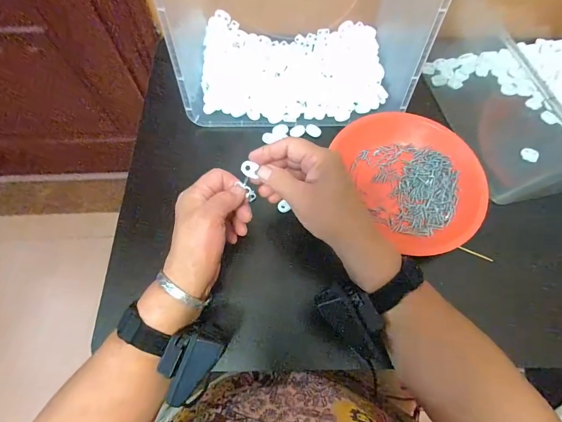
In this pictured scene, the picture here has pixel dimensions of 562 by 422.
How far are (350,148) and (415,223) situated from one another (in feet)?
0.416

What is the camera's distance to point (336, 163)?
27.9 centimetres

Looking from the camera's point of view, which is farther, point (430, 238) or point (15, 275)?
point (15, 275)

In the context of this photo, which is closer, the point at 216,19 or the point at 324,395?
the point at 324,395

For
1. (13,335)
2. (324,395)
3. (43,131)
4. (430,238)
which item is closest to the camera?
(324,395)

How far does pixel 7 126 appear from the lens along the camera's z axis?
47.01 inches

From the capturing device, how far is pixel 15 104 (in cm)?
118.6

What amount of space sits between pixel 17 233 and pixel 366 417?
141.7cm

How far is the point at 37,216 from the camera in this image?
1167 millimetres

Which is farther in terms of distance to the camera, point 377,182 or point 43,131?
point 43,131

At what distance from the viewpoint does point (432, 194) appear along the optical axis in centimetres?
38.4

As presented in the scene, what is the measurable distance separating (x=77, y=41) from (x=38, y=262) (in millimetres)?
879

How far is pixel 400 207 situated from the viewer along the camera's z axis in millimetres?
382

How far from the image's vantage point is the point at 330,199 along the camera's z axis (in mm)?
284

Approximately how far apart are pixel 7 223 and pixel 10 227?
0.019m

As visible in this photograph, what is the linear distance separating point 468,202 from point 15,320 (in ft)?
4.756

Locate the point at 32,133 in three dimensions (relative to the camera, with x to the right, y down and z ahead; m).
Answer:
(-1.044, -0.324, 1.274)

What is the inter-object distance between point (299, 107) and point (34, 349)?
1303mm

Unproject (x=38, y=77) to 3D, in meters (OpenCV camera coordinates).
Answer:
(-0.942, -0.517, 1.177)

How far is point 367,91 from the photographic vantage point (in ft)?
1.437

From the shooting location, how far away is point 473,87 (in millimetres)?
458

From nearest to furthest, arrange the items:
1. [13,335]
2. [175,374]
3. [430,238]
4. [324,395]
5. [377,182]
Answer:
1. [175,374]
2. [324,395]
3. [430,238]
4. [377,182]
5. [13,335]

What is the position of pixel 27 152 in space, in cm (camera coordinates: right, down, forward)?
(-107.7, -25.0, 128.8)
